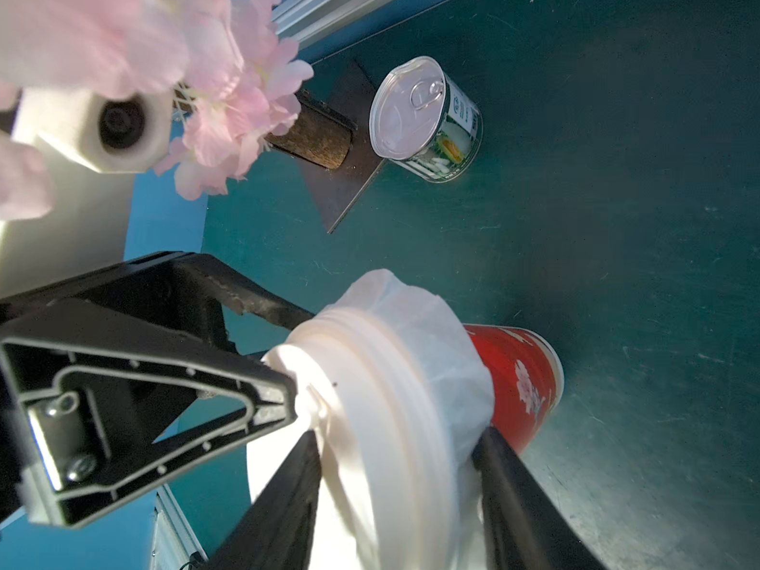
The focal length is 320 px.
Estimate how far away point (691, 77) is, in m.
0.193
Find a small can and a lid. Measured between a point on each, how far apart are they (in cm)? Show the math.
Small can: at (426, 120), depth ≈ 24.4 cm
Lid: at (410, 96), depth ≈ 25.6 cm
Difference across the image ≈ 2.6 cm
Depth difference = 25.6 − 24.4 = 1.2 cm
Distance = √(difference across the image² + depth difference²) = √(2.6² + 1.2²) = 2.9 cm
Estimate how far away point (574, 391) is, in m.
0.218
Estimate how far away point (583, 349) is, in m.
0.216
